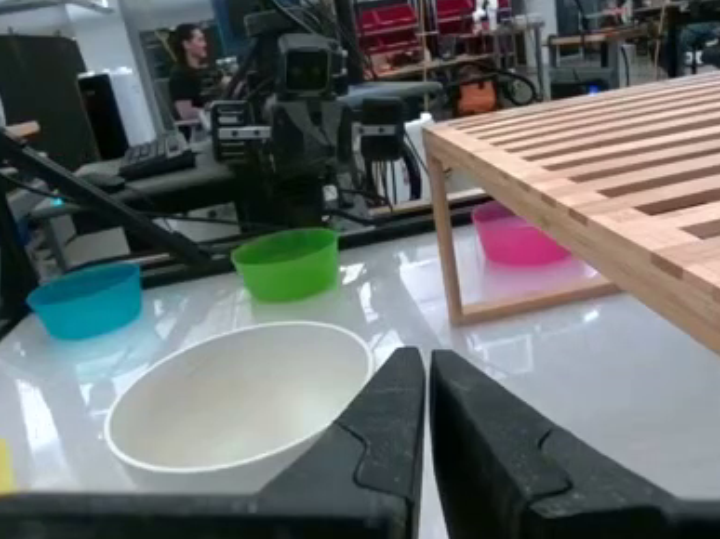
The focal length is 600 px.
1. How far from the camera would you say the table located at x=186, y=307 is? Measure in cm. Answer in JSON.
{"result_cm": 70.2}
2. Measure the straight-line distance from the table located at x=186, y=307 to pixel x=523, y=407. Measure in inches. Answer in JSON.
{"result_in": 26.0}
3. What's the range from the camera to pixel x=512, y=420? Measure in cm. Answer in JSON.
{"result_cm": 7.5}
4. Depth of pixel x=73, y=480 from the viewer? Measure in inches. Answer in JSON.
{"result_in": 16.9}
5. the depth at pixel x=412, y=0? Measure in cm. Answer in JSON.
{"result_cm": 399.6}
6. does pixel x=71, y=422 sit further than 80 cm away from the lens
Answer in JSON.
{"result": false}
